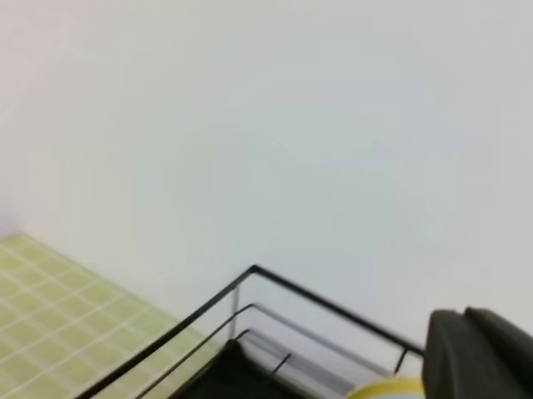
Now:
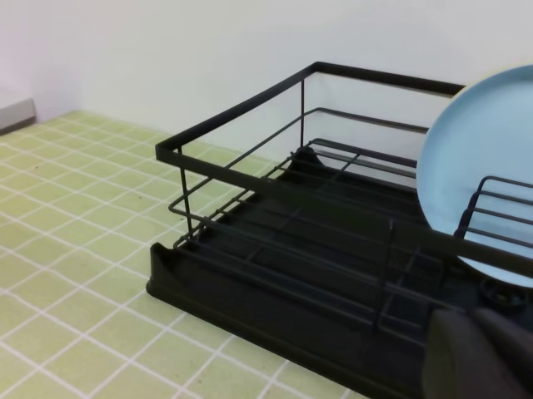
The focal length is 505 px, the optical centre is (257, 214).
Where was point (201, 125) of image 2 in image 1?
[109, 376]
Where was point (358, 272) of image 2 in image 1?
out of view
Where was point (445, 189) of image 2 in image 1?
out of view
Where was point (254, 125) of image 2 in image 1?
[190, 298]
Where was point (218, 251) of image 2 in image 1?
out of view
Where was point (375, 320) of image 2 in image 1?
out of view
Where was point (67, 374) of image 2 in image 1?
out of view
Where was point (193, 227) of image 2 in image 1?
out of view
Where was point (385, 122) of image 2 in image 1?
[313, 336]
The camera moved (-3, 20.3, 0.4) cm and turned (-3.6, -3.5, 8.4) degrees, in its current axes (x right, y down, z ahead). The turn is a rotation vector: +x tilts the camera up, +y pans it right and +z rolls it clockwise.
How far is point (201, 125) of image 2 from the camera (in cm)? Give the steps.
In image 1: (109, 376)
Lens distortion: small
Corrected for the turn = (109, 376) rotated by (3.6, 3.5, -8.4) degrees = (166, 357)
Parallax in y = 357 − 125 = 232 px
Pixels from centre = 357 − 214 = 143 px
Depth = (focal length × move down − pixels from centre × move ahead) ÷ parallax = (505 × 20.3 − 143 × 0.4) ÷ 232 = (10251.5 − 57.2) ÷ 232 = 10194.3 ÷ 232 = 43.9 cm
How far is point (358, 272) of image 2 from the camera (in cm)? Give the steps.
In image 1: out of view, so can't triangulate
Estimated depth ≈ 47.3 cm
